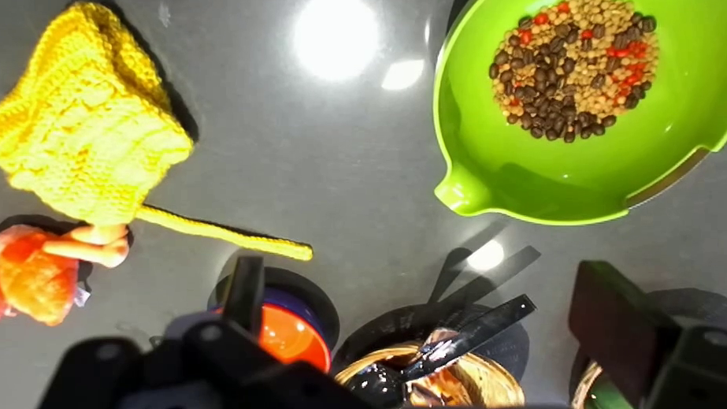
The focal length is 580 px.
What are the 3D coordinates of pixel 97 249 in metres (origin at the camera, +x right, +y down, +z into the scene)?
(-0.261, 0.044, 0.547)

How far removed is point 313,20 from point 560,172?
229 mm

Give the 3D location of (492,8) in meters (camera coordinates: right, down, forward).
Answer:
(0.090, -0.138, 0.420)

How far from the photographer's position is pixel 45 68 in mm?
445

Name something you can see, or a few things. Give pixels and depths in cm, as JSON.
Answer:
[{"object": "pink plush flamingo", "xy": [20, 274], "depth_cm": 52.6}, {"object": "grey counter", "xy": [315, 163], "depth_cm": 51.2}, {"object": "round orange-and-purple bowl", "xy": [292, 334], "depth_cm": 59.3}]

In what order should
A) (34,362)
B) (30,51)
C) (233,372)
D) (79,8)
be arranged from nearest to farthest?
(233,372)
(79,8)
(30,51)
(34,362)

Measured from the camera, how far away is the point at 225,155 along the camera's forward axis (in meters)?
0.51

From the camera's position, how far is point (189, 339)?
0.359 ft

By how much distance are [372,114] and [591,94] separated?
0.17 m

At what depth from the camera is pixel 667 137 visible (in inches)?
17.48

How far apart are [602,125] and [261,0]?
0.28 m

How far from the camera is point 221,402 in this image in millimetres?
102

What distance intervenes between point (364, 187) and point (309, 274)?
0.11 m

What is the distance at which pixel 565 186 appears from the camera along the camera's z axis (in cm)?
46.5

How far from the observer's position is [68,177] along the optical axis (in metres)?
0.48

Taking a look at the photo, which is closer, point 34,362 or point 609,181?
point 609,181

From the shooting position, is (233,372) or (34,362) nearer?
(233,372)

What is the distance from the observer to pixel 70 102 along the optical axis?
0.44m
